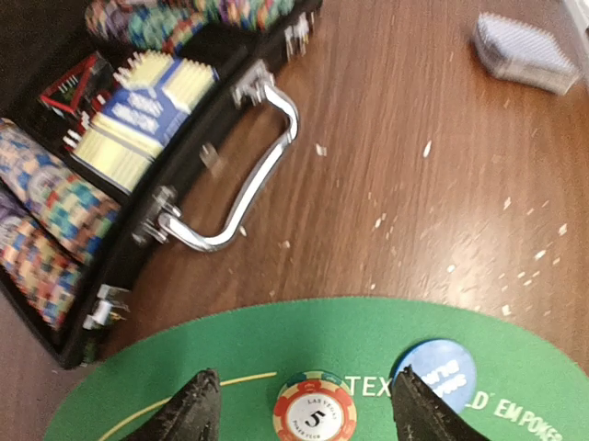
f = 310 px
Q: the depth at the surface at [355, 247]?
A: Approximately 6.5 in.
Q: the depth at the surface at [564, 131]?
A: Approximately 7.4 in.
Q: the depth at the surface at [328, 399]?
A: Approximately 5.1 in.
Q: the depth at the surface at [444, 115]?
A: Approximately 7.5 in.
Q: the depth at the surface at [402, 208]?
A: Approximately 6.8 in.
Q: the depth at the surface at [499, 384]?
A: Approximately 5.5 in.
